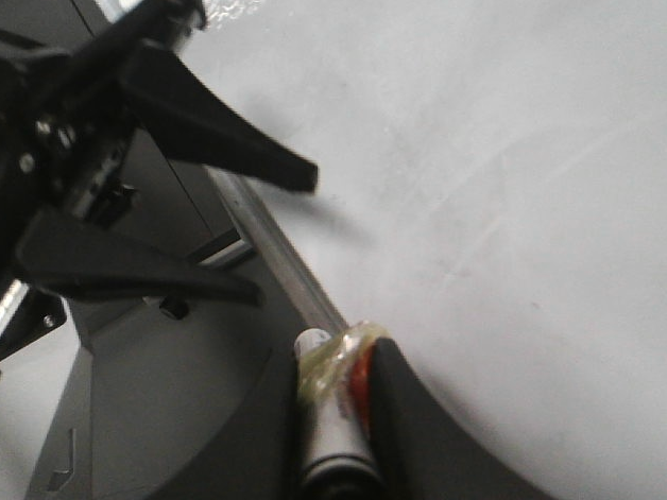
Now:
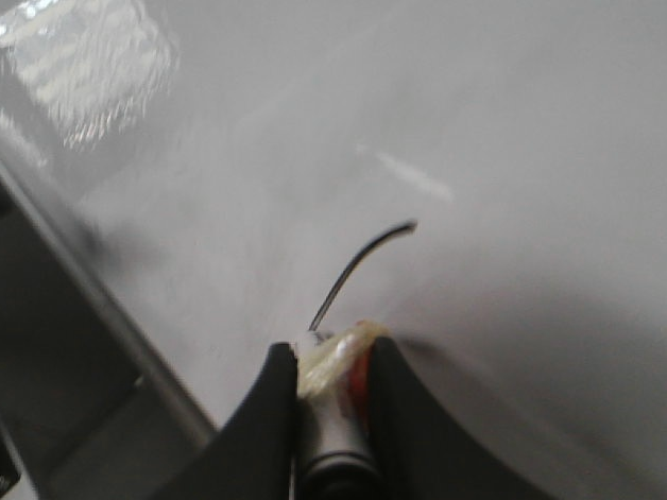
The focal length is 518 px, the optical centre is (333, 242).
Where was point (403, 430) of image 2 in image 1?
on the gripper
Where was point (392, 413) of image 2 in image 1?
on the gripper
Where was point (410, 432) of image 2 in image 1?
on the gripper
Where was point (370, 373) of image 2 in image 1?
on the gripper
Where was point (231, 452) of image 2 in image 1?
on the gripper
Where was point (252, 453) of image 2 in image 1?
on the gripper
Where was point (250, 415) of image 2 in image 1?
on the gripper
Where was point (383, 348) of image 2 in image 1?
on the gripper
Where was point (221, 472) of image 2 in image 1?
on the gripper
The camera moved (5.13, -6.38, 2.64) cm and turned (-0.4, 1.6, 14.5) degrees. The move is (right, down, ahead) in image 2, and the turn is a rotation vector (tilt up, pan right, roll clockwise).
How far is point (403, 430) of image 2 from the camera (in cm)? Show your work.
In image 1: it moves with the camera, so can't triangulate
Depth by eye ~ 7.8 cm
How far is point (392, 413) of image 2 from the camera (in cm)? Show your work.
In image 1: it moves with the camera, so can't triangulate
Depth by eye ~ 8.3 cm
